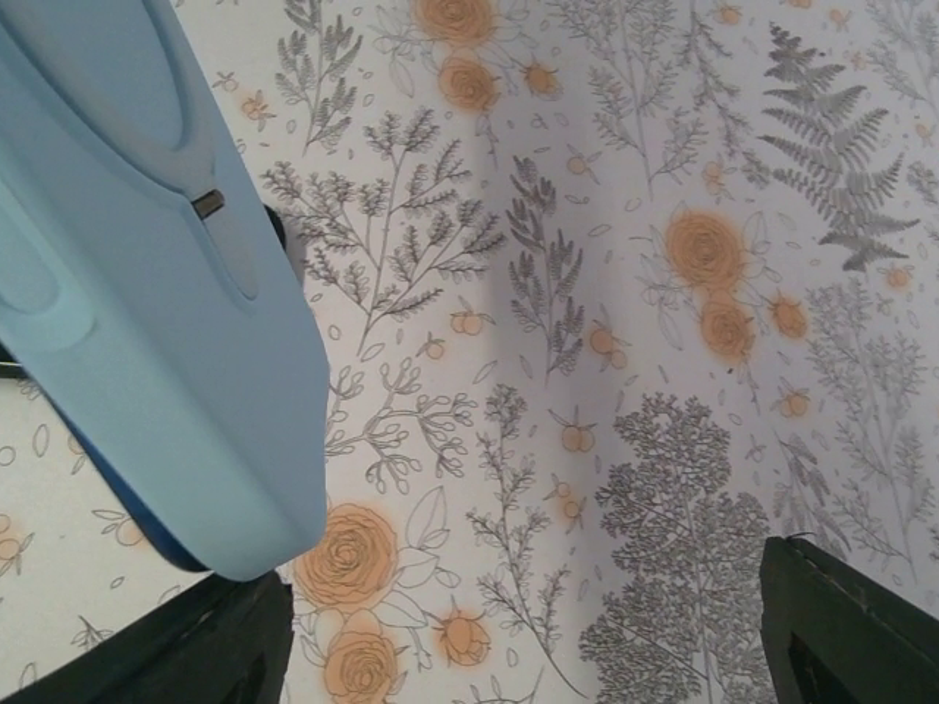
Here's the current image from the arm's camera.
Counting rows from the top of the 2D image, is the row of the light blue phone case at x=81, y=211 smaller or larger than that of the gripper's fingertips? smaller
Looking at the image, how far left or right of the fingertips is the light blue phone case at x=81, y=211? left: 4.7 cm
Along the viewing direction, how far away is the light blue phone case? 6.4 cm
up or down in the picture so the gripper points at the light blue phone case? up
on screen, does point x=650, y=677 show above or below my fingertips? below
